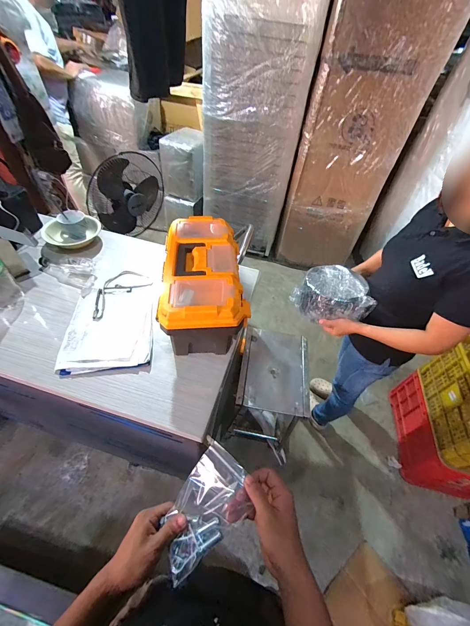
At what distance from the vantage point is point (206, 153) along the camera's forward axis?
203.5cm

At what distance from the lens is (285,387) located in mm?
1101

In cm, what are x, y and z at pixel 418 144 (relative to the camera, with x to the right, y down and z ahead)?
(131.1, -120.7, 192.5)

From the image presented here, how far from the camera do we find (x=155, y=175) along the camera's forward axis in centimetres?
144.1

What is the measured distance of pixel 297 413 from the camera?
1.020 m

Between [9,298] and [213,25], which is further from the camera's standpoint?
[213,25]

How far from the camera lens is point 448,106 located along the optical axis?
168.2 centimetres

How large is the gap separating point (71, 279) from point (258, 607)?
1.016m

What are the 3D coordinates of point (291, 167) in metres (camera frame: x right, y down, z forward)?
(0.425, -1.087, 2.014)

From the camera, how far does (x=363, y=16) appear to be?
1.368 meters

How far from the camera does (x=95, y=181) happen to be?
4.029ft

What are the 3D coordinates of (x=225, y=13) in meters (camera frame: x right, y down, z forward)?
(-0.054, -1.613, 1.449)

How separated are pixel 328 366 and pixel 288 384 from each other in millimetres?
917

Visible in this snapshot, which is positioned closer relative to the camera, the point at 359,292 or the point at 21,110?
the point at 359,292

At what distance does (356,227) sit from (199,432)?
2.123 meters

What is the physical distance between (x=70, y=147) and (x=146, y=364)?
222.3 cm

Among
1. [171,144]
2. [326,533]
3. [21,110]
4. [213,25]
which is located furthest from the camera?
[171,144]

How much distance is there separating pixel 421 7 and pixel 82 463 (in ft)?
9.207

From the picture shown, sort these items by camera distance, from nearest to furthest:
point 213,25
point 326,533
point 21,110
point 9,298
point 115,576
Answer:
1. point 115,576
2. point 9,298
3. point 21,110
4. point 326,533
5. point 213,25

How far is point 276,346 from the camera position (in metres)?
1.237

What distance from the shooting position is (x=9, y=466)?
4.657 ft

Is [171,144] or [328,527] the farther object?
[171,144]

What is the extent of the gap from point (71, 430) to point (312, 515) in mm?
1283
